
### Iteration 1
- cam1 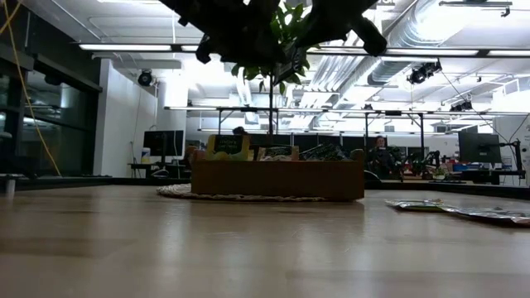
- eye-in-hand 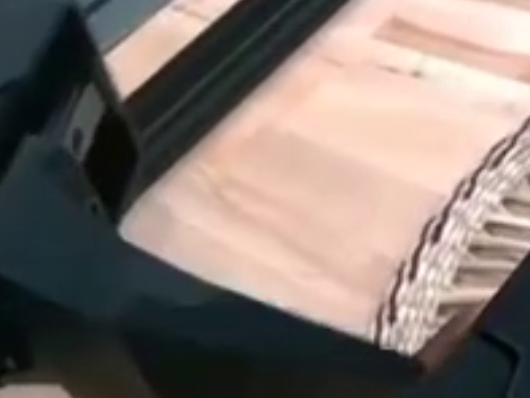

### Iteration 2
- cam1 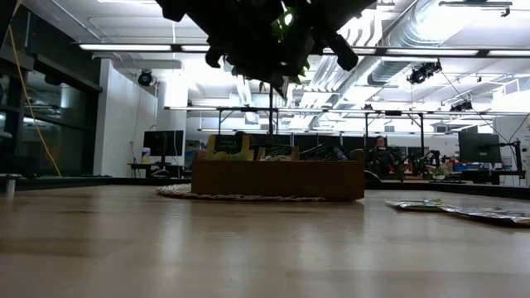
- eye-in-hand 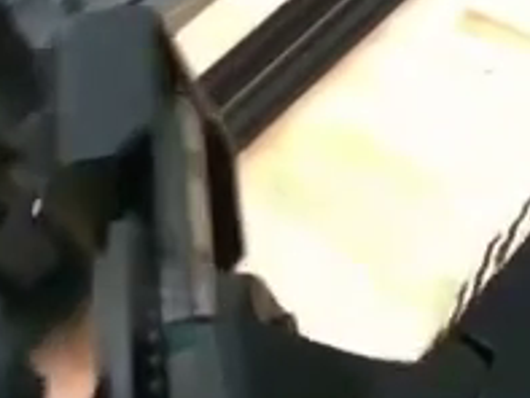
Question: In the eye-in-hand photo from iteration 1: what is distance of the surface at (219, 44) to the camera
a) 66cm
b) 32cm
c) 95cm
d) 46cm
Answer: a)

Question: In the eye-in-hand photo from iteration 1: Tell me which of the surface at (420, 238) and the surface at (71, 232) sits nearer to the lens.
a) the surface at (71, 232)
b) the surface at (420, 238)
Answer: a)

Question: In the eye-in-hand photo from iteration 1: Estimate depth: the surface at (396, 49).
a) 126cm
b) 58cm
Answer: b)

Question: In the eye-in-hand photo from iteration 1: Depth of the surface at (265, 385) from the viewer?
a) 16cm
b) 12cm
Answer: a)

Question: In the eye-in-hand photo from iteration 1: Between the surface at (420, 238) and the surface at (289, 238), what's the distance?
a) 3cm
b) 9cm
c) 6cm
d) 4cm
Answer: b)

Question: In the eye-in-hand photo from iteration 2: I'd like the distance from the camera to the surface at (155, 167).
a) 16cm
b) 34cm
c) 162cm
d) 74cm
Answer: a)

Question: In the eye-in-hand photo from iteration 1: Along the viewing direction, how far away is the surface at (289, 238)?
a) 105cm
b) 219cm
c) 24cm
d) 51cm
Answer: d)

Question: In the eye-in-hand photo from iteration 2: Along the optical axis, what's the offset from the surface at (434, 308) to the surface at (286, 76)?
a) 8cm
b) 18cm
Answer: b)

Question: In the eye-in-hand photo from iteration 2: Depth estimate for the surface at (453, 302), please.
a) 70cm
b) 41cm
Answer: b)

